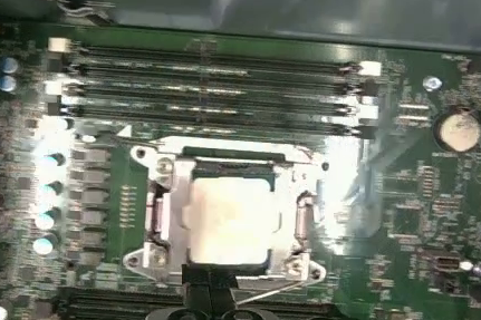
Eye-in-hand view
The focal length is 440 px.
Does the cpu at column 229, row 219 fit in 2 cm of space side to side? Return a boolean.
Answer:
false
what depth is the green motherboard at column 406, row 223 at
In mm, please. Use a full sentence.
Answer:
The camera is separated from the green motherboard at column 406, row 223 by 230 mm.
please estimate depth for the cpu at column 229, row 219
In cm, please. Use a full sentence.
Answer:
The distance from the camera to the cpu at column 229, row 219 is 22.0 cm.
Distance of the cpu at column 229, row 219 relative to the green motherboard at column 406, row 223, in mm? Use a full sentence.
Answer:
Going straight from the green motherboard at column 406, row 223 to the cpu at column 229, row 219 covers 95 mm.
